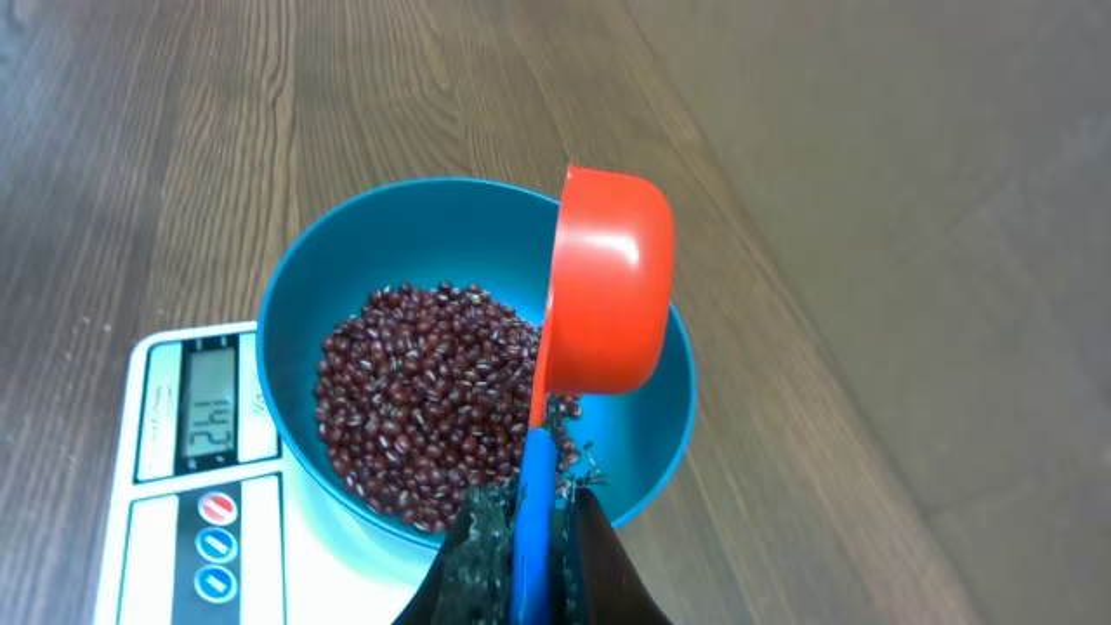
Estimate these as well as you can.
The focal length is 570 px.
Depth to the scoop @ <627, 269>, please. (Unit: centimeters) I'd estimate 11.3 cm.
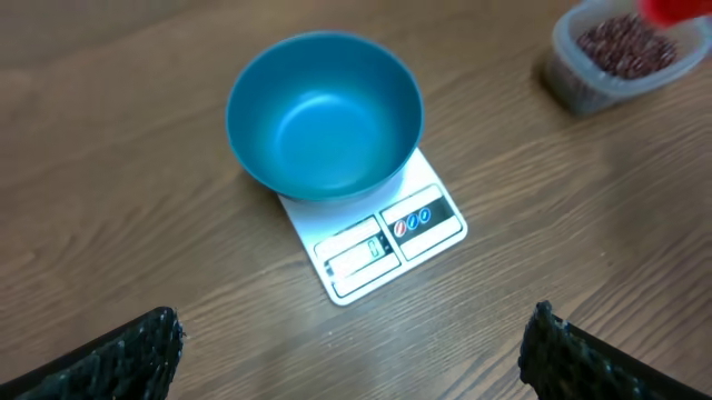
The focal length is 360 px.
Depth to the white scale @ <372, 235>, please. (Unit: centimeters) I'd estimate 35.1 cm.
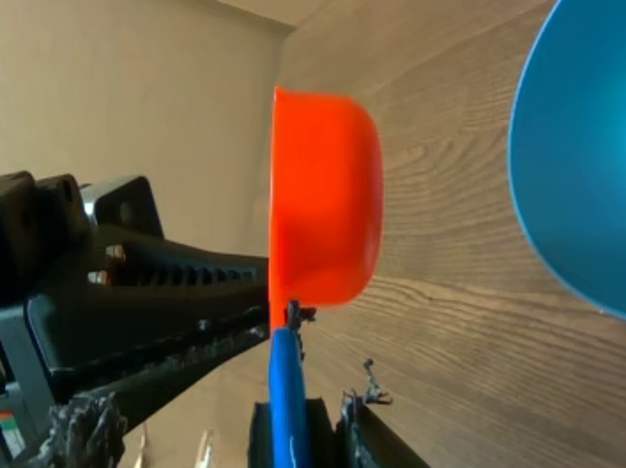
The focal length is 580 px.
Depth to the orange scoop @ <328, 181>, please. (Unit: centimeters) I'd estimate 14.5 cm.
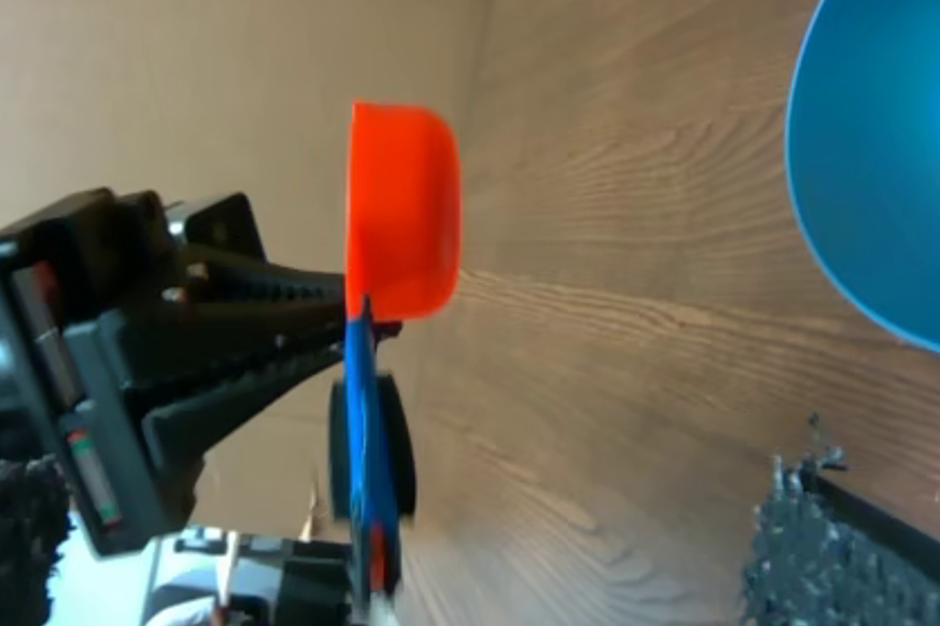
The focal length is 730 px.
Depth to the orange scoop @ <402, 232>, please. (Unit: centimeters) I'd estimate 18.6 cm.
